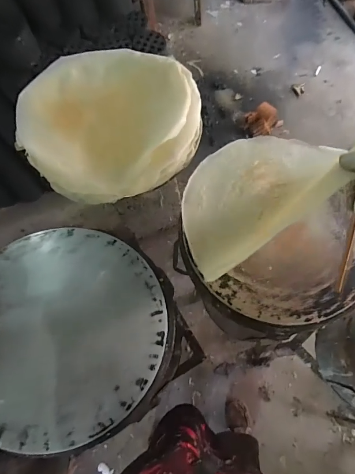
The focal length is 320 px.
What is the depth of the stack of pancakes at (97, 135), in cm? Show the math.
Endpoints: (15, 126), (202, 126)
Physical span ~ 40.6 cm
Apparent span = 202 - 15 = 187 px
Depth = focal length * physical span / apparent span = 320 * 40.6 / 187 = 69.5 cm
